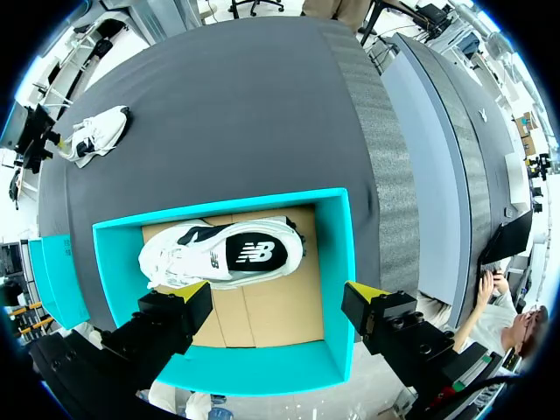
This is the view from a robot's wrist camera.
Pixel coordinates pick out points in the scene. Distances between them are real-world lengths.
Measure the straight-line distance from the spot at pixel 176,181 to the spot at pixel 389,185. approximately 43.8 centimetres
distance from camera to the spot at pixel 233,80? approximately 33.1 centimetres
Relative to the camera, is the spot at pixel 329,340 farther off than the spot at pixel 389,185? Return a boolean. false
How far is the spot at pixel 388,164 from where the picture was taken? approximately 33.9 centimetres
